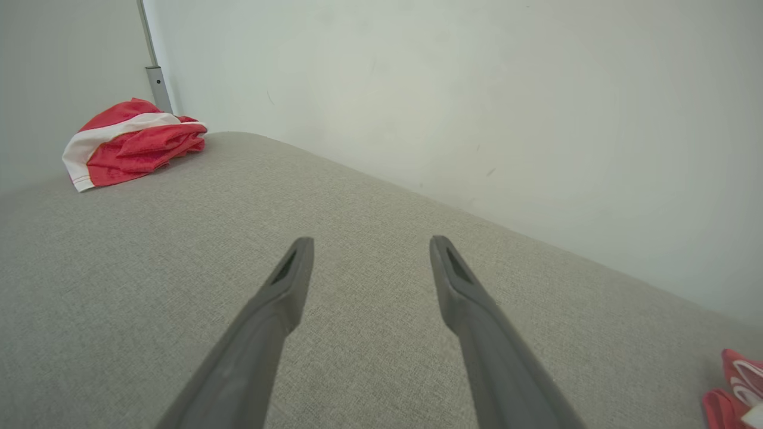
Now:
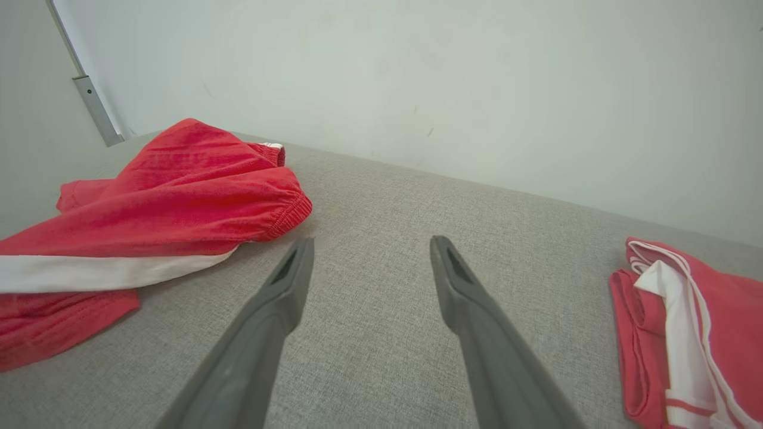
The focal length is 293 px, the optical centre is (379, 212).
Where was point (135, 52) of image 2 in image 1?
[207, 52]
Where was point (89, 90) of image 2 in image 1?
[159, 81]
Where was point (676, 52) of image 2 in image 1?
out of view
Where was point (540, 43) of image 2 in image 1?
[628, 102]
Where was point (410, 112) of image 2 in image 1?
[470, 150]
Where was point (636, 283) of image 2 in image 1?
[740, 415]
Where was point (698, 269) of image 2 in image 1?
out of view
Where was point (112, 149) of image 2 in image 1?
hidden
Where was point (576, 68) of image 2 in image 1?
[665, 134]
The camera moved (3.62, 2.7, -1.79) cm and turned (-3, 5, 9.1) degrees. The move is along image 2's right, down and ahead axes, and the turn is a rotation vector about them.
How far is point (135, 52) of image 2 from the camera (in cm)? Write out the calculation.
Same point in image 1: (207, 52)
Lens distortion: too large to triangulate
Depth by eye: about 71.2 cm
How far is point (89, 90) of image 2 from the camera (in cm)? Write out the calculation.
Same point in image 1: (159, 81)
Lens distortion: too large to triangulate
Depth by eye: about 82.1 cm
